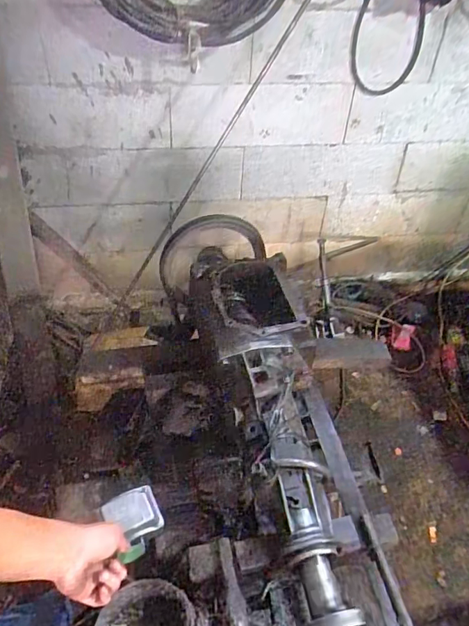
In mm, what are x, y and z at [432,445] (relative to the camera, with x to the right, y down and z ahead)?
(647, 433, 1549)

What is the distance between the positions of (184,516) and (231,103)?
1.172m

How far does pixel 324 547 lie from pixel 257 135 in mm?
1255

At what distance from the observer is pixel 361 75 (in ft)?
4.793

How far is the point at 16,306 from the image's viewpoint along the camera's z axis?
5.694ft

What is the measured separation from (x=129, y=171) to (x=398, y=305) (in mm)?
1156

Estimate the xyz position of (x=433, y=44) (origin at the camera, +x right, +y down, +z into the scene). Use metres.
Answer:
(0.593, -0.802, 1.428)

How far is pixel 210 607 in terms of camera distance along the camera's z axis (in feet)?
1.934

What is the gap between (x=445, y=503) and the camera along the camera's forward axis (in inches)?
54.69

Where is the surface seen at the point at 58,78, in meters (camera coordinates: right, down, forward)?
(-0.491, -0.650, 1.309)

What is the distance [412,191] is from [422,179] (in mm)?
53

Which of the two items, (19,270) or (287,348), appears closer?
(287,348)

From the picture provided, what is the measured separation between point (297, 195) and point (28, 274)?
3.324 ft

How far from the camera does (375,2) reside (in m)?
1.302

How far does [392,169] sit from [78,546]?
1582mm

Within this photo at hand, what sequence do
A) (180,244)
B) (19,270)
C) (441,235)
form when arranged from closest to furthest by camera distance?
1. (180,244)
2. (19,270)
3. (441,235)

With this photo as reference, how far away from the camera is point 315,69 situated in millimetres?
1402

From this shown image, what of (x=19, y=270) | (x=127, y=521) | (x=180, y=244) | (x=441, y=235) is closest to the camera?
(x=127, y=521)

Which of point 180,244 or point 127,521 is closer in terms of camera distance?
point 127,521

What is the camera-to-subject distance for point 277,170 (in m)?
1.606

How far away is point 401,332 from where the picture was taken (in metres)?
1.850

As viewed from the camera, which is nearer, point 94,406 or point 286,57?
point 286,57

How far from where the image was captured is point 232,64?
1285 millimetres
